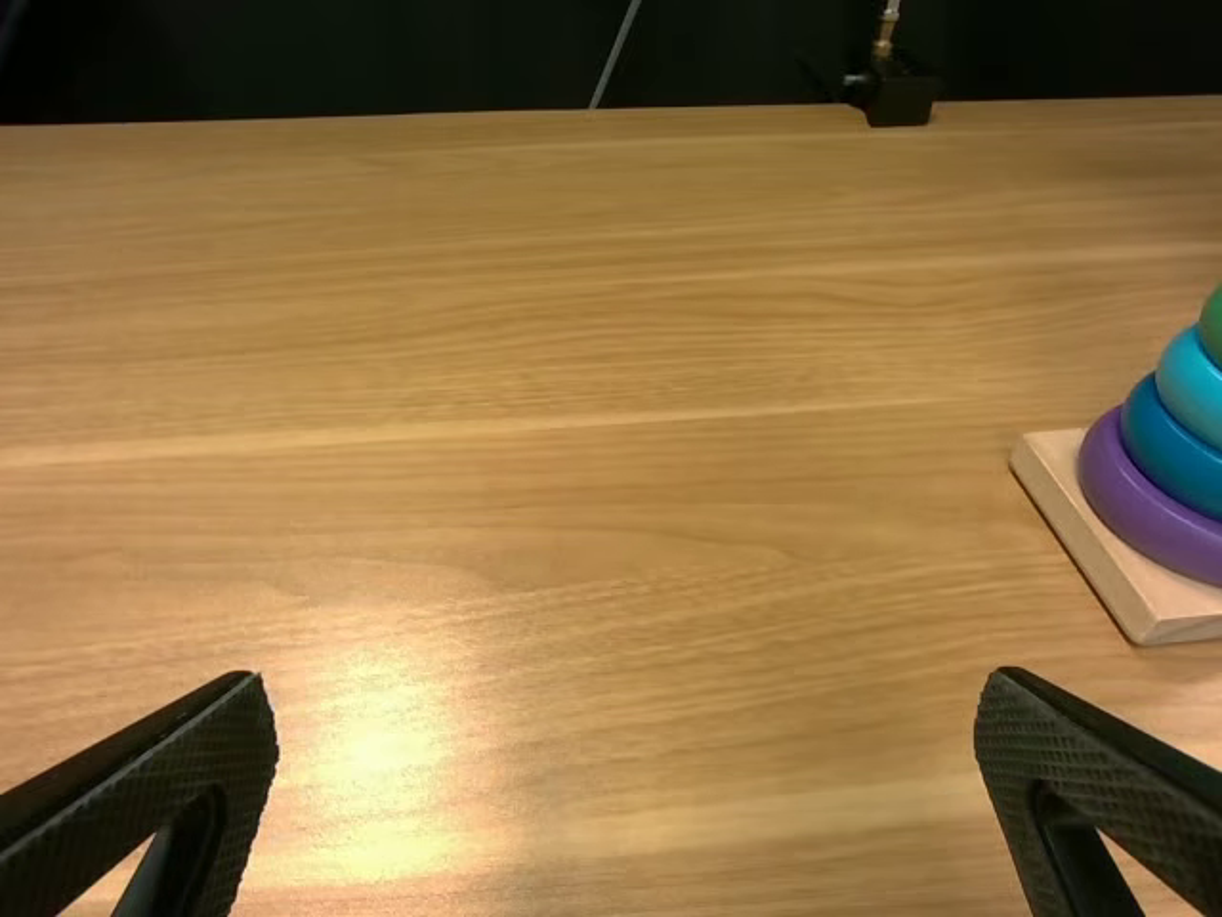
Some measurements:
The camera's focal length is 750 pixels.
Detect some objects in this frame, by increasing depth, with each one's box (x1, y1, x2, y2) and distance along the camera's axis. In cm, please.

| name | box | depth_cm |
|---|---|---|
| colorful ring stacking toy | [1121, 374, 1222, 520] | 22.1 |
| colorful ring stacking toy | [1079, 407, 1222, 586] | 22.4 |

